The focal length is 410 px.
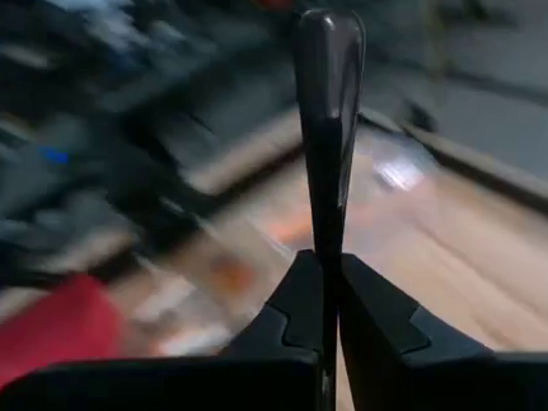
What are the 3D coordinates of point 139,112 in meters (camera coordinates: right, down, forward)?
(-0.313, -0.217, 0.974)

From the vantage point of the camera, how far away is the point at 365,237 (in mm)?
486

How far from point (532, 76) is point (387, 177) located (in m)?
2.194

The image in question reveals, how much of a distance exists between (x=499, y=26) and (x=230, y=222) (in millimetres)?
2992

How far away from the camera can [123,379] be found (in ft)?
0.114

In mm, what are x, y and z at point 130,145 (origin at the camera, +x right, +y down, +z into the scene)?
(-204, -86, 599)

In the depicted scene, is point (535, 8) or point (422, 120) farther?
point (535, 8)

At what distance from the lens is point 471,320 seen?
14.54 inches

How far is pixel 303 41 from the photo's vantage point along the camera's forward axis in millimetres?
85

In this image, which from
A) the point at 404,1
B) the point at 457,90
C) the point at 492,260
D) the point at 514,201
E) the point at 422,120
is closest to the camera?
the point at 492,260

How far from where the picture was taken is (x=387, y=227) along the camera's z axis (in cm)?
47.1

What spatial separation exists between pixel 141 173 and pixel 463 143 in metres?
1.779

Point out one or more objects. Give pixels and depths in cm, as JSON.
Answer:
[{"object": "dark-handled utensil", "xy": [324, 135], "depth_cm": 8.6}]

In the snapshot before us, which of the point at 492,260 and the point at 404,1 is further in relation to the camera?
the point at 404,1

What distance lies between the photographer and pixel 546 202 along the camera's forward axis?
0.417m

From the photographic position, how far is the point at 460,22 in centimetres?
307.7

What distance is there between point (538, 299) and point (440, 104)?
86.23 inches

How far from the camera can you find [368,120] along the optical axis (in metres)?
0.688
